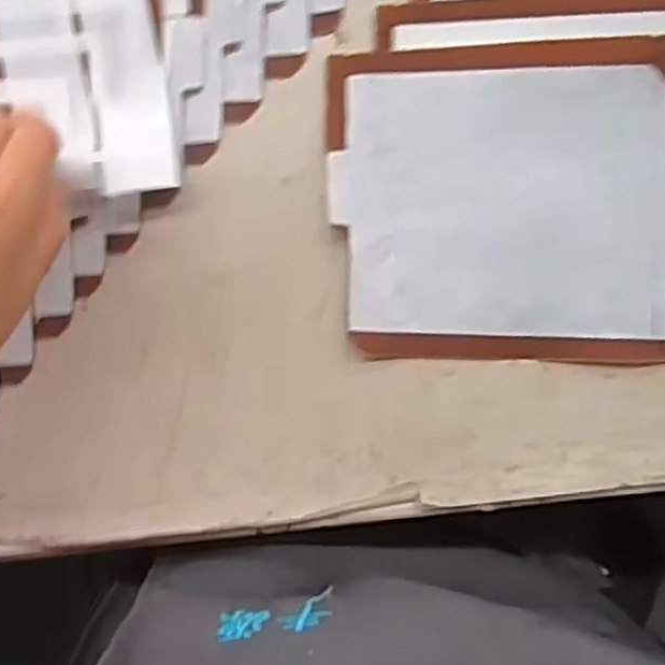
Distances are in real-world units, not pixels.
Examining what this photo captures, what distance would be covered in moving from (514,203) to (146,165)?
0.151 m

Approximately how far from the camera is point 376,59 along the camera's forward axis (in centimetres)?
30.5

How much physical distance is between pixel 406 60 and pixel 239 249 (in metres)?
0.105

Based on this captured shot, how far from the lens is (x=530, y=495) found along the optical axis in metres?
0.308

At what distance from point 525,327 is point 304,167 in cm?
10.9

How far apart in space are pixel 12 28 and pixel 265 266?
15.6cm

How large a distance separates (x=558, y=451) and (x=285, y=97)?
0.590ft

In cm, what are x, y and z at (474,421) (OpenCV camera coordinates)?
(5.3, 3.3, 30.9)

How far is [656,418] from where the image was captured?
30.8cm

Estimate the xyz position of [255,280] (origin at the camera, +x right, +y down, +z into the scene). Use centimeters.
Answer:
(-3.5, -2.4, 30.9)

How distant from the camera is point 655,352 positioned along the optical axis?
1.010ft

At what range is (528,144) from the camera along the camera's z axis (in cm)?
30.0

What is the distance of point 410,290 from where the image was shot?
30.5cm

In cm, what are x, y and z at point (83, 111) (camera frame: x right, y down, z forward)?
(-11.0, -9.8, 30.1)

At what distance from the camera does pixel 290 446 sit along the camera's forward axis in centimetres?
31.1

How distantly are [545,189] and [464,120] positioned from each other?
0.042 meters

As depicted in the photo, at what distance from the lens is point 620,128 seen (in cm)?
30.0

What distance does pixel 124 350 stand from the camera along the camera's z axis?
0.310 meters
